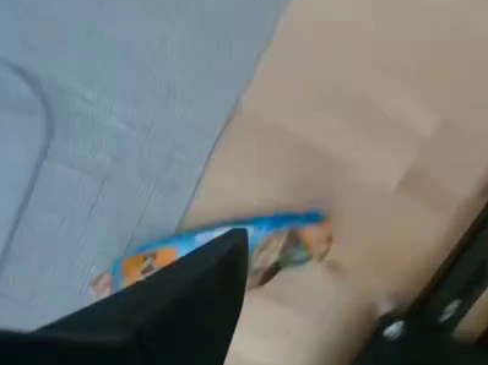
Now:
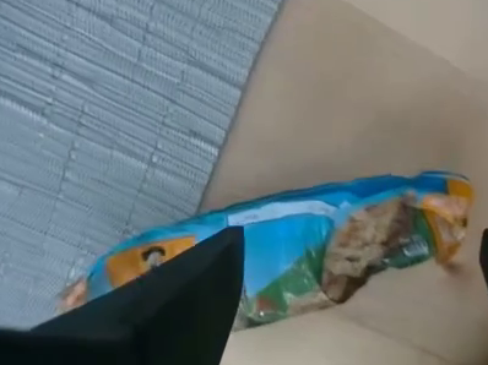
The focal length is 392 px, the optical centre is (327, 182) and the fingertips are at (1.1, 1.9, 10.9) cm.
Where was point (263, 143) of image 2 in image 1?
[217, 194]
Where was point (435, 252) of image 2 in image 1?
[312, 256]
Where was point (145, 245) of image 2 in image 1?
[145, 252]
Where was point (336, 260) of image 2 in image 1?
[257, 260]
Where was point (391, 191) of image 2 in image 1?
[287, 222]
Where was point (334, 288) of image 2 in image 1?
[256, 276]
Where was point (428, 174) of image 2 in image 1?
[310, 212]
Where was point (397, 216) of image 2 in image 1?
[290, 236]
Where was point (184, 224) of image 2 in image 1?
[168, 240]
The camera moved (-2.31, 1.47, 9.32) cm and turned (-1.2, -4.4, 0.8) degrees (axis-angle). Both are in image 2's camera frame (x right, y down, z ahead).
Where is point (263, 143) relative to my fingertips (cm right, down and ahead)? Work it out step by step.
In image 1: (217, 194)
Lens distortion: small
Without the rotation = (217, 194) rotated by (1.2, 4.4, -0.8) degrees = (249, 187)
Shift in y = 187 - 143 = 44 px
Pixels from centre = 187 - 182 = 5 px
Depth = (focal length * move down - pixels from centre * move ahead) / shift = (392 * 1.47 - 5 * 9.32) / 44 = (576.24 - 46.6) / 44 = 529.64 / 44 = 12.0 cm
Right of the camera = (x - centre x) * depth / focal length = (263 - 327) * 12.0 / 392 = -2.0 cm
Down from the camera = (y - centre y) * depth / focal length = (143 - 182) * 12.0 / 392 = -1.2 cm
From the fingertips = (right, down, depth) - fingertips = (-2.0, -1.2, 12.0) - (1.1, 1.9, 10.9) = (-3.1, -3.1, 1.1) cm
If I closed now, would that point be between the fingertips? no
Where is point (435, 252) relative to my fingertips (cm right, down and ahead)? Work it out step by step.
In image 1: (312, 256)
Lens distortion: small
Without the rotation = (312, 256) rotated by (1.2, 4.4, -0.8) degrees = (343, 248)
Shift in x = 343 - 435 = -92 px
Pixels from centre = 343 - 327 = 16 px
Depth = (focal length * move right - pixels from centre * move ahead) / shift = (392 * (-2.31) - 16 * 9.32) / (-92) = (-905.52 - 149.12) / (-92) = -1054.64 / (-92) = 11.5 cm
Right of the camera = (x - centre x) * depth / focal length = (435 - 327) * 11.5 / 392 = 3.2 cm
Down from the camera = (y - centre y) * depth / focal length = (252 - 182) * 11.5 / 392 = 2.1 cm
From the fingertips = (right, down, depth) - fingertips = (3.2, 2.1, 11.5) - (1.1, 1.9, 10.9) = (2.1, 0.2, 0.6) cm
If I closed now, would that point be between the fingertips? maybe
